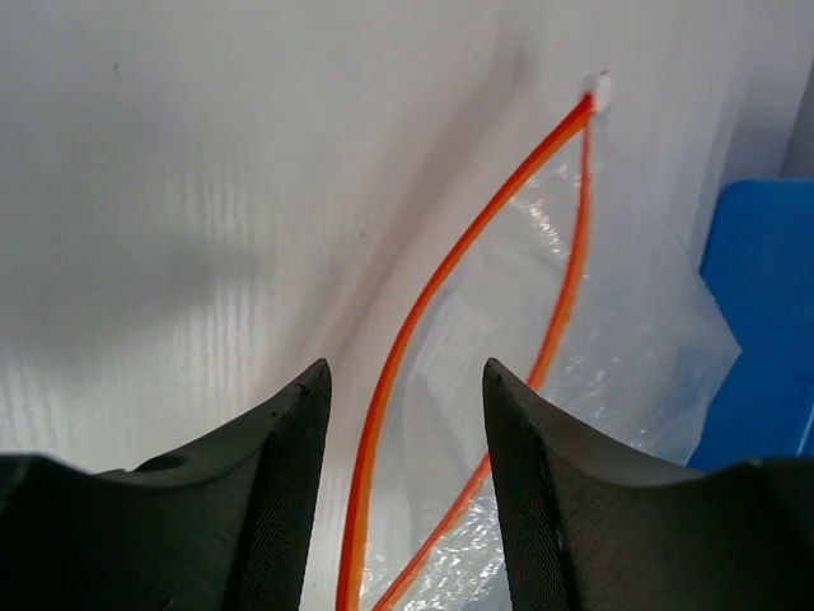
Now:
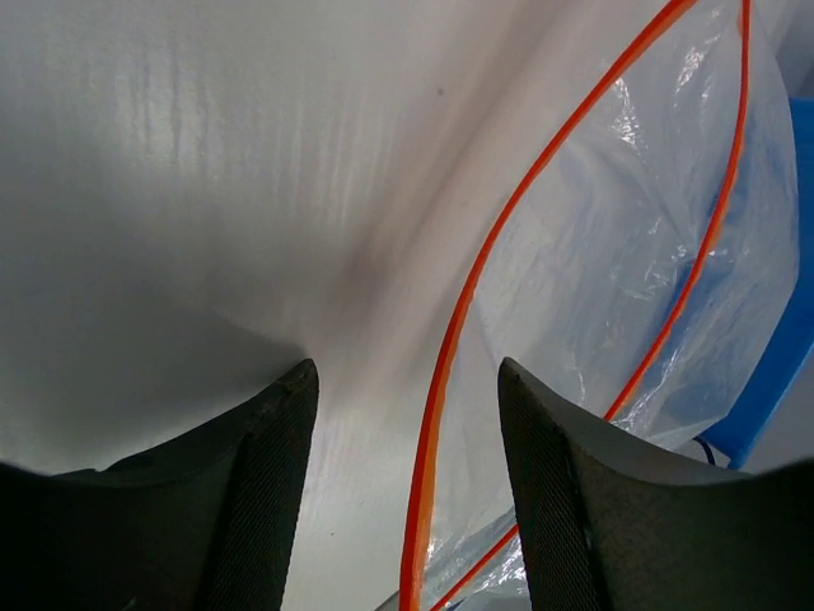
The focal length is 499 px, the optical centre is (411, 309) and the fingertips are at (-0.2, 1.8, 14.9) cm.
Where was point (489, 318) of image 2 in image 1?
[442, 394]
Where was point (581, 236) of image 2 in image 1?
[531, 321]
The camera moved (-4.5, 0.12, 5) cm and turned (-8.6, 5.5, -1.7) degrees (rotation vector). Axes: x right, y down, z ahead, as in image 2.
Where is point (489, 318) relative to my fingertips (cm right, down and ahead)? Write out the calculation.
In image 1: (442, 394)
Lens distortion: small
Corrected for the turn = (442, 394) rotated by (8.6, -5.5, 1.7) degrees = (392, 318)
Disparity in x = 392 - 489 = -97 px
Pixels from centre = 392 - 411 = -19 px
Depth = (focal length * move right - pixels from centre * move ahead) / disparity = (499 * (-4.5) - (-19) * 5) / (-97) = (-2245.5 - (-95)) / (-97) = -2150.5 / (-97) = 22.2 cm
Right of the camera = (x - centre x) * depth / focal length = (489 - 411) * 22.2 / 499 = 3.5 cm
Down from the camera = (y - centre y) * depth / focal length = (318 - 309) * 22.2 / 499 = 0.4 cm
From the fingertips = (right, down, depth) - fingertips = (3.5, 0.4, 22.2) - (-0.2, 1.8, 14.9) = (3.7, -1.4, 7.3) cm
If I closed now, would that point be between the fingertips? no
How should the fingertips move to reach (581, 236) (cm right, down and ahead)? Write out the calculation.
In image 1: (531, 321)
Lens distortion: small
Corrected for the turn = (531, 321) rotated by (8.6, -5.5, 1.7) degrees = (483, 249)
Disparity in x = 483 - 581 = -98 px
Pixels from centre = 483 - 411 = 72 px
Depth = (focal length * move right - pixels from centre * move ahead) / disparity = (499 * (-4.5) - 72 * 5) / (-98) = (-2245.5 - 360) / (-98) = -2605.5 / (-98) = 26.6 cm
Right of the camera = (x - centre x) * depth / focal length = (581 - 411) * 26.6 / 499 = 9.1 cm
Down from the camera = (y - centre y) * depth / focal length = (236 - 309) * 26.6 / 499 = -3.9 cm
From the fingertips = (right, down, depth) - fingertips = (9.1, -3.9, 26.6) - (-0.2, 1.8, 14.9) = (9.3, -5.7, 11.7) cm
If I closed now, would that point be between the fingertips? no
